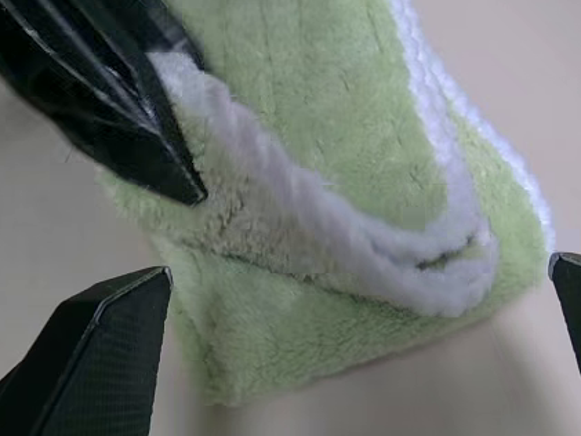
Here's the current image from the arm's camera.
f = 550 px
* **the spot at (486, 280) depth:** 0.153 meters
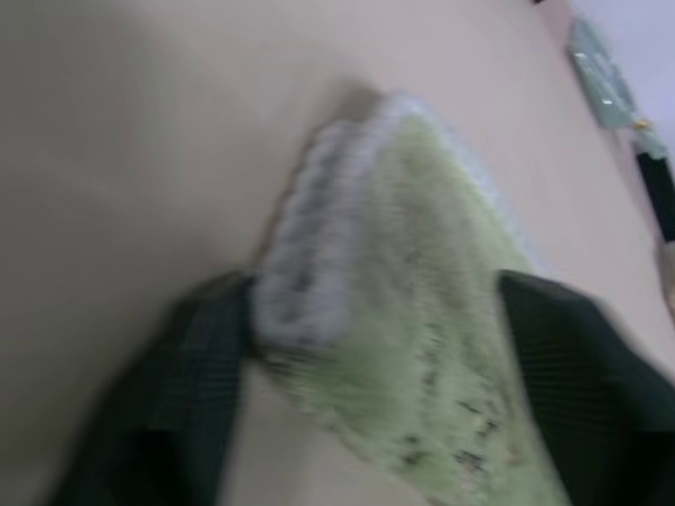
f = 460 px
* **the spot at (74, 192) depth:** 0.077 meters
